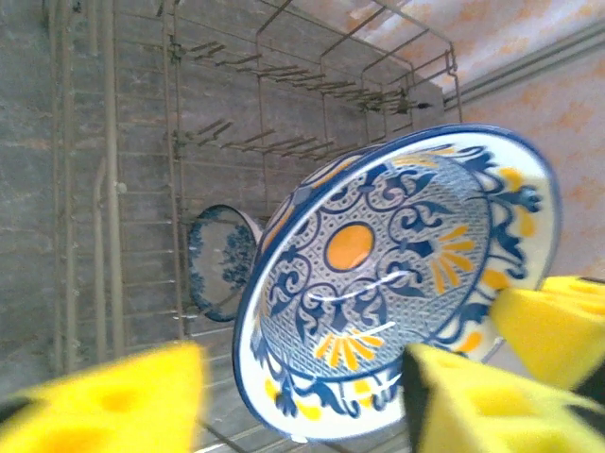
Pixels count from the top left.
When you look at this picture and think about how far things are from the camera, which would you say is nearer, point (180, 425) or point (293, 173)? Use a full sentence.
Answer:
Of point (180, 425) and point (293, 173), the camera is closer to point (180, 425).
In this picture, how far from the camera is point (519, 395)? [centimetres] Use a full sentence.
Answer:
By my estimate, point (519, 395) is 6.6 centimeters from the camera.
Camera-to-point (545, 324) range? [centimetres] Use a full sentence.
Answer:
The z-distance from the camera to point (545, 324) is 13.8 centimeters.
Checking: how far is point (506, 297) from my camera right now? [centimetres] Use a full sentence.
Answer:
From the lens, point (506, 297) is about 15.5 centimeters away.
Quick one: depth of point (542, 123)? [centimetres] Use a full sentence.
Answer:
Point (542, 123) lies at roughly 71.8 centimeters from the camera.
